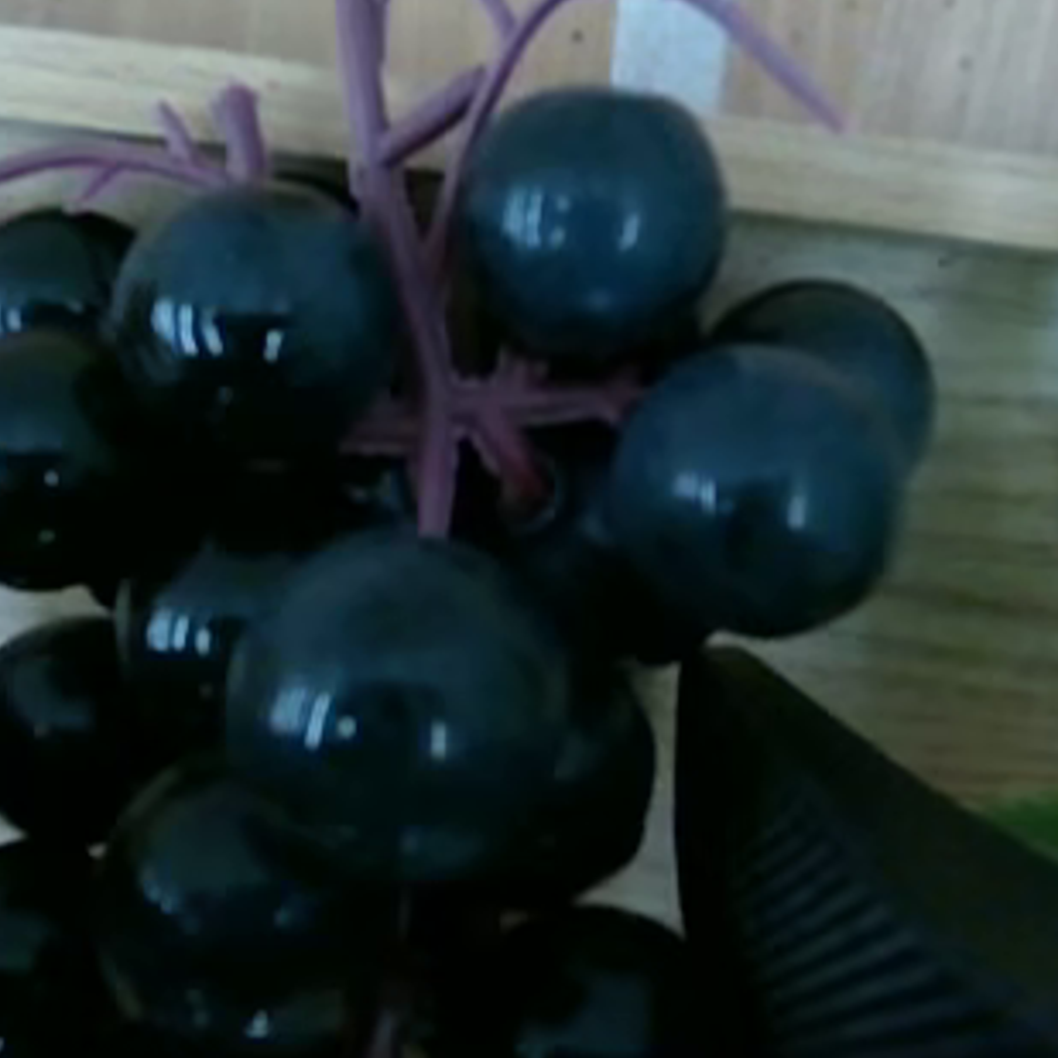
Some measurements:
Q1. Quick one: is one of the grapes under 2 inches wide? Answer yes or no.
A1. yes

